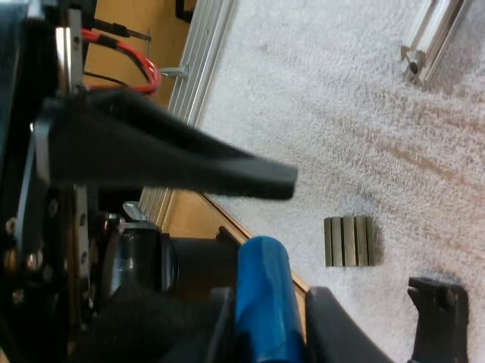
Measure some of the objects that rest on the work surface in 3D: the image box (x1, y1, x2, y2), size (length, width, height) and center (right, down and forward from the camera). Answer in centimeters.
1. ridged metal block: [324, 216, 375, 267]; [3.9, 3.0, 3.6]; [9.2, 5.0, 38.0] cm

